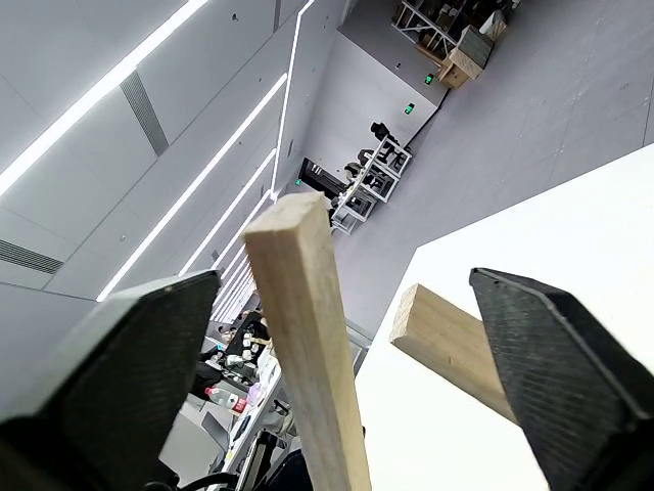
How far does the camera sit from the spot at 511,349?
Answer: approximately 7.7 cm
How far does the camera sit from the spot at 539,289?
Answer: approximately 6.8 cm
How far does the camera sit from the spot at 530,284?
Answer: approximately 7.2 cm
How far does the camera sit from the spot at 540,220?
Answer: approximately 48.2 cm
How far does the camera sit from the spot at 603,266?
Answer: approximately 34.6 cm
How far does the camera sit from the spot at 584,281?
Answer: approximately 35.8 cm
